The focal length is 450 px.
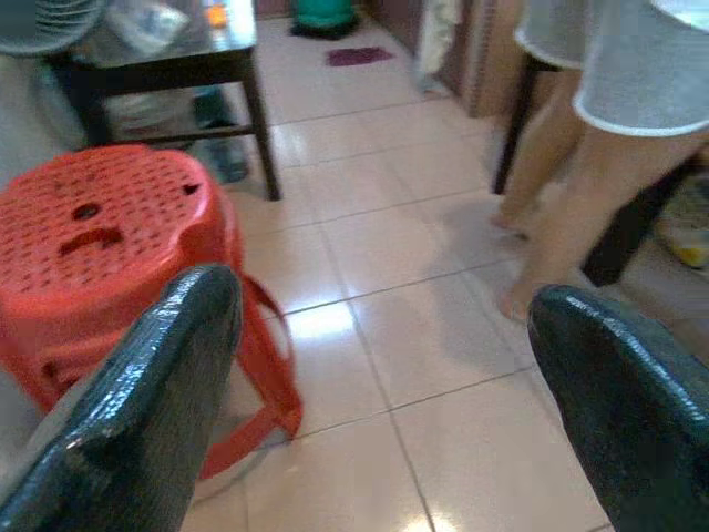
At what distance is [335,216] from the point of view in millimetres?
1194

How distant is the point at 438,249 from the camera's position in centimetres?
110.2

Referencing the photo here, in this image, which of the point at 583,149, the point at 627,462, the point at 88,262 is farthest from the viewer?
the point at 583,149

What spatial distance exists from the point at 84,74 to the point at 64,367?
0.710 meters

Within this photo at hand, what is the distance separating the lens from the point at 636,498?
2.71 inches

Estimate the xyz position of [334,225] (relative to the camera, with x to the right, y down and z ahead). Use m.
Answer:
(-0.059, -0.105, 1.171)

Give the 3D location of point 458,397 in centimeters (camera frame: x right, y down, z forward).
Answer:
(19.2, 24.8, 85.5)

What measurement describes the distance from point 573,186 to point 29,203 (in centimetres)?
77.4

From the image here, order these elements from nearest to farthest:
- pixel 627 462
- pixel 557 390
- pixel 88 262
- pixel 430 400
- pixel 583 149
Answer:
1. pixel 627 462
2. pixel 557 390
3. pixel 88 262
4. pixel 583 149
5. pixel 430 400

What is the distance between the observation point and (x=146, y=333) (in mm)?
69

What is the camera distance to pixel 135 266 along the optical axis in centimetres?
46.9

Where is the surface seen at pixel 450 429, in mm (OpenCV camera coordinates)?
(169, 296, 818)

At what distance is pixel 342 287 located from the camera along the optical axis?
40.74 inches

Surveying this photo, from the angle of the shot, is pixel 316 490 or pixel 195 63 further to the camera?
pixel 195 63

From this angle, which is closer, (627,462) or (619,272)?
(627,462)

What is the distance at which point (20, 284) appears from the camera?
45.5 cm

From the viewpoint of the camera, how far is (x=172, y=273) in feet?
1.590

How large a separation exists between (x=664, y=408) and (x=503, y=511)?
0.789 metres

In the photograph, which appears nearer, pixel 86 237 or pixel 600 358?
pixel 600 358

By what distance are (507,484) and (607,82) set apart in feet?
2.063

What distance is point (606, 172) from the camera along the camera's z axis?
66.8 centimetres

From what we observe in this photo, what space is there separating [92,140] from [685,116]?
0.911m

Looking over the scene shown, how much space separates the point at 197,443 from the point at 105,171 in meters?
0.603
